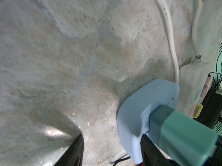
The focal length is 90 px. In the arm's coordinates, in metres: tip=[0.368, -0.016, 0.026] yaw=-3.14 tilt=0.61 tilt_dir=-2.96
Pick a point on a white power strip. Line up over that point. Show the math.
White power strip: pixel (192, 80)
Going straight down, the gripper lands at: (104, 127)
Gap right in the picture: about 0.164 m
Gap up in the picture: about 0.029 m
Picture right, in the arm's axes = (cos(yaw), sin(yaw)) = (cos(-3.14), sin(-3.14)) = (-1.000, -0.002)
Picture up, in the arm's axes = (-sin(yaw), cos(yaw)) = (0.002, -1.000)
Move = gap right * picture right + gap up * picture up = 0.164 * (-1.000, -0.002) + 0.029 * (0.002, -1.000) = (-0.164, -0.029) m
Goal = tip + move = (0.368, -0.016) + (-0.164, -0.029) = (0.204, -0.045) m
Distance to move = sqrt((-0.164)^2 + (-0.029)^2) = 0.167 m
Lined up to begin with (within 0.02 m)? 0.167 >= 0.02, so no
